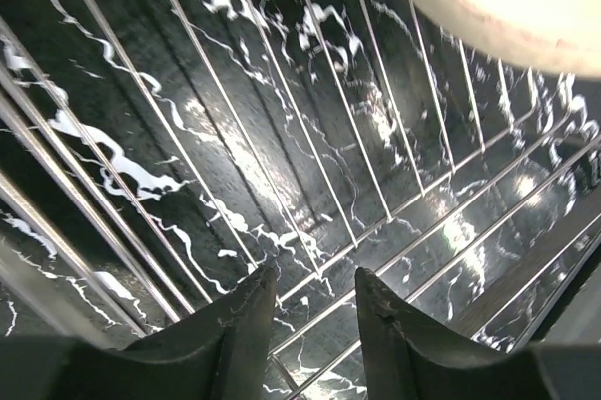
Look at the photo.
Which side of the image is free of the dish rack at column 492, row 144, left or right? left
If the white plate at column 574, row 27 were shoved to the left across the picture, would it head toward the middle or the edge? the middle
